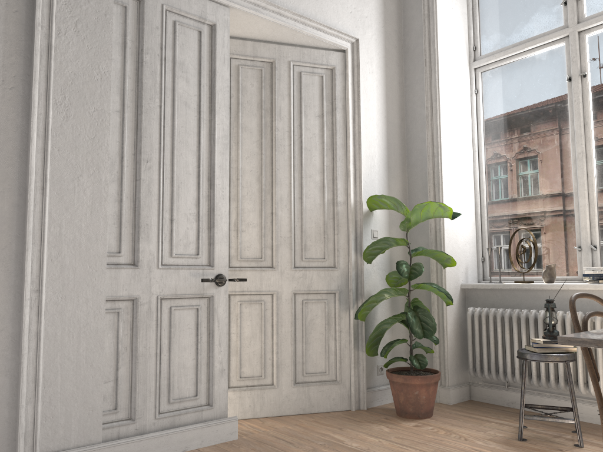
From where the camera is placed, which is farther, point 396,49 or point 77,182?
point 396,49

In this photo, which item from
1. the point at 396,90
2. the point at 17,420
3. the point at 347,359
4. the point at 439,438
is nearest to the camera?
the point at 17,420

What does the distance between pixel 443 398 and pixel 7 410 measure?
305 cm

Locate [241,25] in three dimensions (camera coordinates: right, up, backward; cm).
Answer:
(-44, 149, -378)

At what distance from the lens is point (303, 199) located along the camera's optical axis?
13.1 ft

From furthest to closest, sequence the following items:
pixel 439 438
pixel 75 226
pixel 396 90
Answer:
pixel 396 90
pixel 439 438
pixel 75 226

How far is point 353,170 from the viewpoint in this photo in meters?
4.13

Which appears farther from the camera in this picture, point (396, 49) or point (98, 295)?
point (396, 49)

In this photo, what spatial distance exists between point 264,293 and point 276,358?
482mm

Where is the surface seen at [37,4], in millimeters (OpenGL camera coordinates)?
(-1356, 1164, -2687)

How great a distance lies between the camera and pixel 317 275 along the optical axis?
13.0 feet

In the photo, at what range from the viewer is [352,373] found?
3.95 metres

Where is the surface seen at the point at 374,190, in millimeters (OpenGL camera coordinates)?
(595, 323, -4271)

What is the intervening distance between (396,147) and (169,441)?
2904mm

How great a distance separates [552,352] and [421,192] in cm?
170

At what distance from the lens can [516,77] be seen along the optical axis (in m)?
4.37

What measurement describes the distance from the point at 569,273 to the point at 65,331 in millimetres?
3485

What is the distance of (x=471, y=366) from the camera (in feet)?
13.4

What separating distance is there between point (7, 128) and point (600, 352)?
146 inches

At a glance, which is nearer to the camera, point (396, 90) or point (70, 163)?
point (70, 163)

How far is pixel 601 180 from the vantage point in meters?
3.81

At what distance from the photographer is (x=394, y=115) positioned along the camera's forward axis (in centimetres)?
451

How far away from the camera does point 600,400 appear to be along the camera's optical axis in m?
2.09
